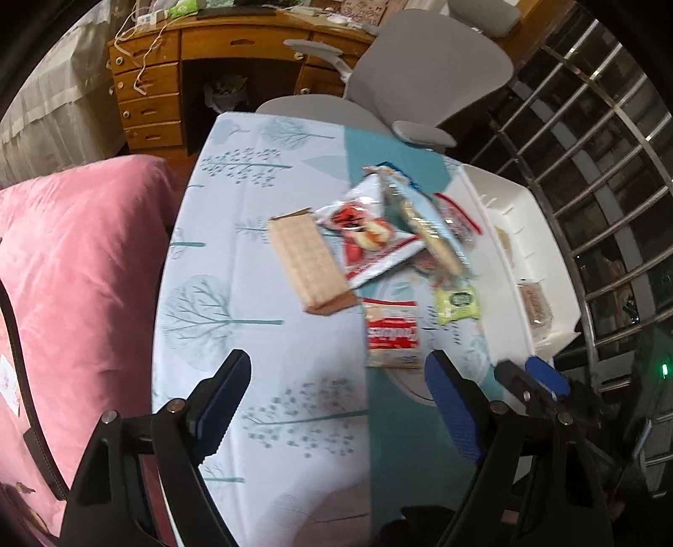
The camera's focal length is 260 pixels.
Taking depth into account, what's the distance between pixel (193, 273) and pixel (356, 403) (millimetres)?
232 mm
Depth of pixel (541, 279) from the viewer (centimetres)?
42.7 cm
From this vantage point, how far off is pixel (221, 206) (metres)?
0.302 m
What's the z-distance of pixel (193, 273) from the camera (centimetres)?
26.1 cm
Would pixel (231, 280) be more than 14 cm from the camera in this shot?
yes
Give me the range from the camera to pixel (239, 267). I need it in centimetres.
28.1 cm
